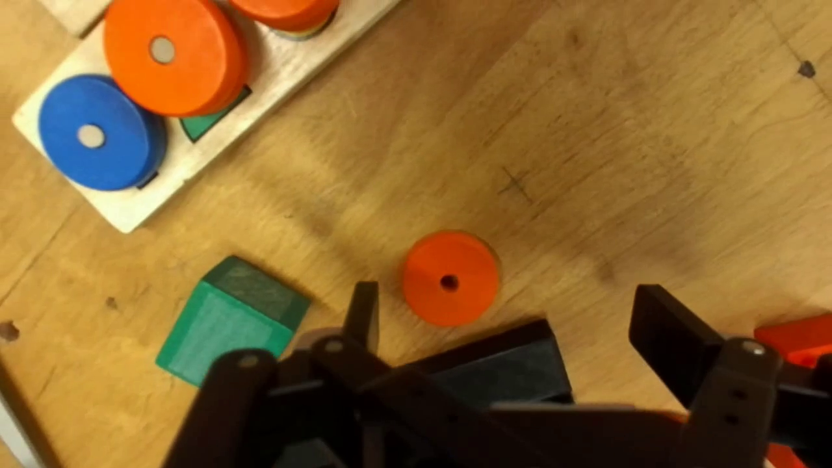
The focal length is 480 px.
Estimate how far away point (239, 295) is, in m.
0.16
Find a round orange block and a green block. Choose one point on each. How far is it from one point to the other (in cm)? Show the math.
Round orange block: at (450, 260), depth ≈ 16.7 cm
Green block: at (227, 325), depth ≈ 16.0 cm
Gap across the image ≈ 7.9 cm
Depth gap = 16.7 − 16.0 = 0.7 cm
Straight-line distance = √(gap across the image² + depth gap²) = √(7.9² + 0.7²) = 7.9 cm
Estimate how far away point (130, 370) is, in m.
0.20
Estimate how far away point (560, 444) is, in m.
0.09
